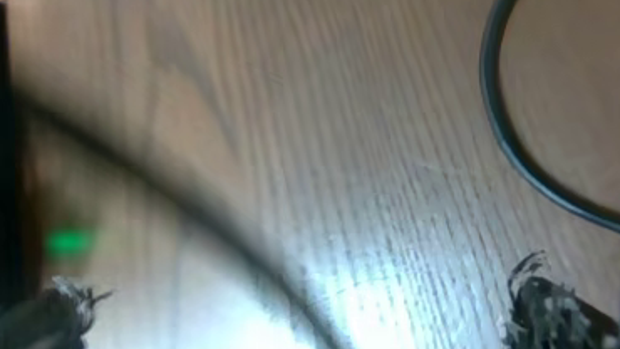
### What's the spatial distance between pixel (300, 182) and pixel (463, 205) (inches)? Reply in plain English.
Measured in 3D, the distance from pixel (300, 182) to pixel (463, 205) is 2.8 inches.

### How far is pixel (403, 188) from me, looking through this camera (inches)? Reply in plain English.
Along the camera's viewing axis, pixel (403, 188) is 8.1 inches out.

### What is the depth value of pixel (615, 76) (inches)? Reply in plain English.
The camera's distance to pixel (615, 76) comes out to 6.6 inches.

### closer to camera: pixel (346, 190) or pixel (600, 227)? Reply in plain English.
Between pixel (346, 190) and pixel (600, 227), the one that comes first in depth is pixel (600, 227).

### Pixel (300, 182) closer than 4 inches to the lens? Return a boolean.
False

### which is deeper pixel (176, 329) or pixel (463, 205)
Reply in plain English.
In terms of distance to the camera, between pixel (176, 329) and pixel (463, 205) the larger belongs to pixel (176, 329).

